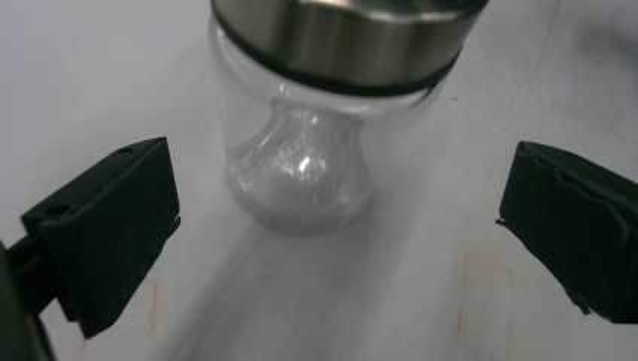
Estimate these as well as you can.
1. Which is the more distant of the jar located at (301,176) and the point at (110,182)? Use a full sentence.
For the jar located at (301,176) versus the point at (110,182), the deeper object is the jar located at (301,176).
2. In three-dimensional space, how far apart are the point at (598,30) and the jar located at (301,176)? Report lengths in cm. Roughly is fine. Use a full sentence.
Measured point to point, the point at (598,30) and the jar located at (301,176) are 33 centimetres apart.
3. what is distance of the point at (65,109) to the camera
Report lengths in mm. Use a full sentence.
Seen from the camera, the point at (65,109) lies at a depth of 164 millimetres.
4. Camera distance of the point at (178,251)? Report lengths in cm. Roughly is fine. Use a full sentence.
Measured from the camera, the point at (178,251) is 14 centimetres away.
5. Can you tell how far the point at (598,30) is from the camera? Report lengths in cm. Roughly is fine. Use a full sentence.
In this image, the depth of the point at (598,30) is roughly 30 centimetres.
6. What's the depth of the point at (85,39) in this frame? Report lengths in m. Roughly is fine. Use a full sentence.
From the viewpoint of this photo, the point at (85,39) is 0.19 metres away.
